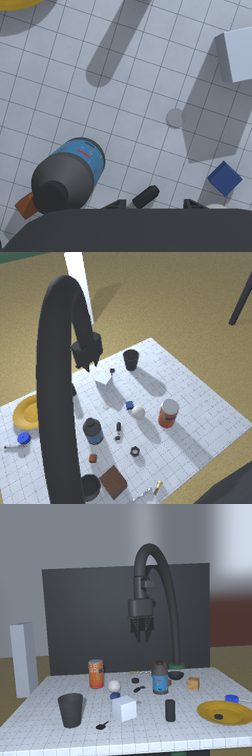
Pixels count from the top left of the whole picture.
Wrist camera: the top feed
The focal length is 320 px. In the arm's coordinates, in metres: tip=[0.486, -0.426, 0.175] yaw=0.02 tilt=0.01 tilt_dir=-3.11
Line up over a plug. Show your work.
Plug: pixel (144, 198)
Where the gripper would land: (156, 118)
Offset right in the image ≈ -0.015 m
Offset up in the image ≈ -0.105 m
Image right, in the arm's axes = (cos(yaw), sin(yaw)) = (cos(0.02), sin(0.02)) = (1.000, 0.020)
Image up, in the arm's axes = (-sin(yaw), cos(yaw)) = (-0.020, 1.000)
Move = offset right · image right + offset up · image up = -0.015 · (1.000, 0.020) + (-0.105) · (-0.020, 1.000) = (-0.013, -0.105) m
Target = tip + move = (0.486, -0.426) + (-0.013, -0.105) = (0.473, -0.531) m
Length of the move = √((-0.013)² + (-0.105)²) = 0.106 m
Already lined up (within 0.02 m)? 0.106 ≥ 0.02, so no
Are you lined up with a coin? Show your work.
Coin: pixel (176, 117)
Where the gripper would land: (156, 118)
Offset right in the image ≈ 0.028 m
Offset up in the image ≈ 0.002 m
Image right, in the arm's axes = (cos(yaw), sin(yaw)) = (cos(0.02), sin(0.02)) = (1.000, 0.020)
Image up, in the arm's axes = (-sin(yaw), cos(yaw)) = (-0.020, 1.000)
Move = offset right · image right + offset up · image up = 0.028 · (1.000, 0.020) + 0.002 · (-0.020, 1.000) = (0.028, 0.003) m
Target = tip + move = (0.486, -0.426) + (0.028, 0.003) = (0.514, -0.423) m
Length of the move = √(0.028² + 0.003²) = 0.028 m
Lined up (within 0.02 m)? 0.028 ≥ 0.02, so no
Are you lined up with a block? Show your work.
Block: pixel (224, 178)
Where the gripper would land: (156, 118)
Offset right in the image ≈ 0.090 m
Offset up in the image ≈ -0.077 m
Image right, in the arm's axes = (cos(yaw), sin(yaw)) = (cos(0.02), sin(0.02)) = (1.000, 0.020)
Image up, in the arm's axes = (-sin(yaw), cos(yaw)) = (-0.020, 1.000)
Move = offset right · image right + offset up · image up = 0.090 · (1.000, 0.020) + (-0.077) · (-0.020, 1.000) = (0.092, -0.075) m
Target = tip + move = (0.486, -0.426) + (0.092, -0.075) = (0.578, -0.501) m
Length of the move = √(0.092² + (-0.075)²) = 0.119 m
Lined up (within 0.02 m)? 0.119 ≥ 0.02, so no
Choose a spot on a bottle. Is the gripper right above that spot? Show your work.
Bottle: pixel (67, 176)
Where the gripper would land: (156, 118)
Offset right in the image ≈ -0.089 m
Offset up in the image ≈ -0.042 m
Image right, in the arm's axes = (cos(yaw), sin(yaw)) = (cos(0.02), sin(0.02)) = (1.000, 0.020)
Image up, in the arm's axes = (-sin(yaw), cos(yaw)) = (-0.020, 1.000)
Move = offset right · image right + offset up · image up = -0.089 · (1.000, 0.020) + (-0.042) · (-0.020, 1.000) = (-0.088, -0.044) m
Target = tip + move = (0.486, -0.426) + (-0.088, -0.044) = (0.398, -0.470) m
Length of the move = √((-0.088)² + (-0.044)²) = 0.098 m
Lined up (within 0.02 m)? 0.098 ≥ 0.02, so no
